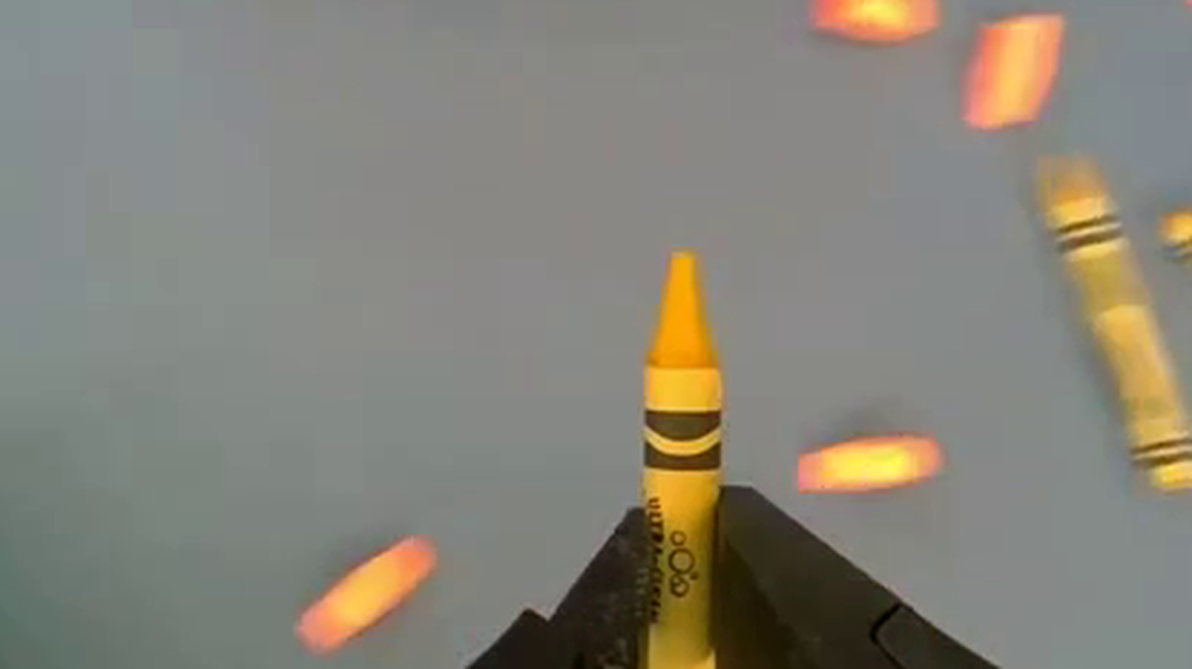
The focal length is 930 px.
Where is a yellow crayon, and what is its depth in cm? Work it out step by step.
Position in the image: (1078, 208)
Endpoints: (1060, 159), (1181, 490)
Size in pixels = sqrt((1181 - 1060)^2 + (490 - 159)^2) = 352 px
Real size: about 9.3 cm
Distance = focal length * real size / size in pixels = 930 * 9.3 / 352 = 24.6 cm
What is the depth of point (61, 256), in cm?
21.2
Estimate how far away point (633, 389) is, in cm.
22.8
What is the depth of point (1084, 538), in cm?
24.2
